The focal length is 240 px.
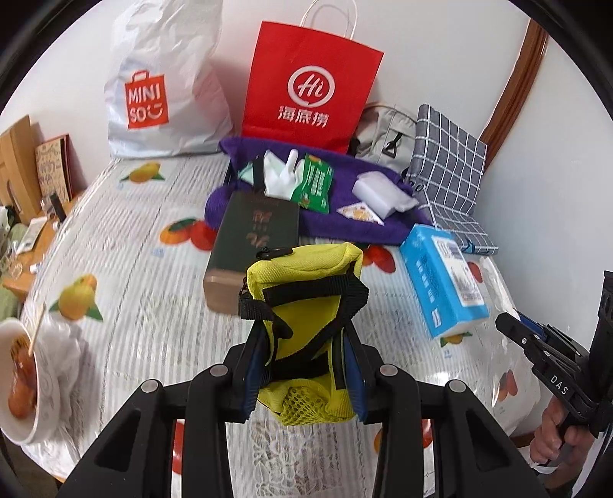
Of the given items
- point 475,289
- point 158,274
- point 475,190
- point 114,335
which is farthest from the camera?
point 475,190

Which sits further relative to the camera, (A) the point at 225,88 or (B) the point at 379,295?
(A) the point at 225,88

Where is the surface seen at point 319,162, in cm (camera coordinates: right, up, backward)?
(2.8, 17.4, -36.7)

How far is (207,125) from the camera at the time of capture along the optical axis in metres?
0.33

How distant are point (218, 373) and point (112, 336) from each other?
18.9 cm

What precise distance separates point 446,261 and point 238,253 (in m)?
0.27

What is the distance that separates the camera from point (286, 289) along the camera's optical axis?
113 mm

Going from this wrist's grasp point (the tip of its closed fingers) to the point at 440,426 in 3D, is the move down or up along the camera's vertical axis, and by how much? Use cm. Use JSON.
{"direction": "down", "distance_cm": 2.0}

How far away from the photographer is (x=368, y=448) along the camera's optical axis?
0.569 ft

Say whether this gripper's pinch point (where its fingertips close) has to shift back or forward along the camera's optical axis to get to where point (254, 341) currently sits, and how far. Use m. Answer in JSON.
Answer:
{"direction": "back", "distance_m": 0.034}

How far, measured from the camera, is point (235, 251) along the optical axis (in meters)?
0.20

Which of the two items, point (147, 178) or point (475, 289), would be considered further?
point (147, 178)

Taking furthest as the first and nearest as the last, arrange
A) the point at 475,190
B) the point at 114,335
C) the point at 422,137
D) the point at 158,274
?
the point at 475,190 → the point at 422,137 → the point at 158,274 → the point at 114,335

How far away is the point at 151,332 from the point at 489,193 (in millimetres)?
907

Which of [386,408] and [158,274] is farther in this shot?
[158,274]

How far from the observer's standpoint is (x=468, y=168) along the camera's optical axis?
0.45m

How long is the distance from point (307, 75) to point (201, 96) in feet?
0.62

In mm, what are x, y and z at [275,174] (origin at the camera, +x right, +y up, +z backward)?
(-39, 133, -321)

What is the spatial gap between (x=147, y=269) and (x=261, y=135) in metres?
0.34

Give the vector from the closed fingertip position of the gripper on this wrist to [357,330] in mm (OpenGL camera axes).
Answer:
(61, -37, -122)

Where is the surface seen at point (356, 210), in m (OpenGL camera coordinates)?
(0.089, 0.093, -0.378)

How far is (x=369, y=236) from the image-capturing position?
1.069ft

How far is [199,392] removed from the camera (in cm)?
6.5

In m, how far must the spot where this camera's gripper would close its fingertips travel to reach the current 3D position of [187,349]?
0.13

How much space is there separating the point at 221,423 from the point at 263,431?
0.14 meters

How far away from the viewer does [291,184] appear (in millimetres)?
324

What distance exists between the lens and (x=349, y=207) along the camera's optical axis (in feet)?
1.25
